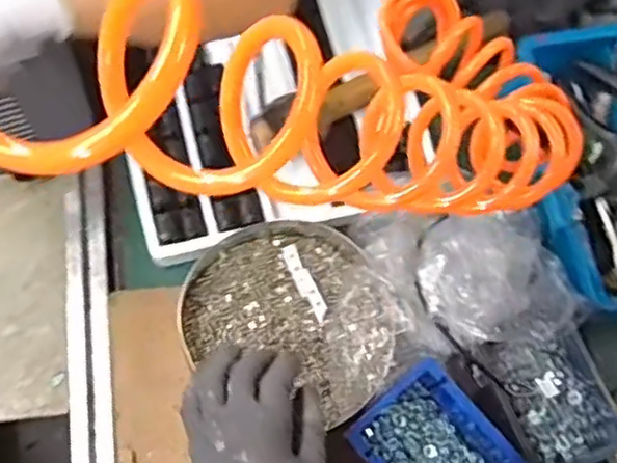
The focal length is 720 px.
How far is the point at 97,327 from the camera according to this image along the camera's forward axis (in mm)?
701

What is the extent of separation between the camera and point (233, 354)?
1.675 feet

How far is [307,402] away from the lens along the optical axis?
0.490 meters

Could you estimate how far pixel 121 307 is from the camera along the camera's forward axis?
67.2 centimetres

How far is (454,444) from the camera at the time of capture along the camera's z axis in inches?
25.35

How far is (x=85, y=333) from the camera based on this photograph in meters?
0.683

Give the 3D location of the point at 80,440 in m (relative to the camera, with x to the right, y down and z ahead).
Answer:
(-0.215, 0.197, 0.654)

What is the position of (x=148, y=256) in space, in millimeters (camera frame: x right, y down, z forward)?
(-154, 25, 677)

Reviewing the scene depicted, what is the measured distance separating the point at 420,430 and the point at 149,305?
27.4 centimetres

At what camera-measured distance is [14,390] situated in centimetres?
65.3

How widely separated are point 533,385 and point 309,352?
0.673 feet

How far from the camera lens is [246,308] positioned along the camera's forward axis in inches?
26.33

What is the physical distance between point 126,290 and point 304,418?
0.270 m

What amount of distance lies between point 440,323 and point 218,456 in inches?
9.94

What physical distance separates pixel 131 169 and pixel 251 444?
1.099 ft

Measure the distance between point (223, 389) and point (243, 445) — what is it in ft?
0.141

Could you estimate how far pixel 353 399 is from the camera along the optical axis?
2.077 feet

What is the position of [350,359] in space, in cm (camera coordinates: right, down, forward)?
(3.6, 11.6, 64.3)
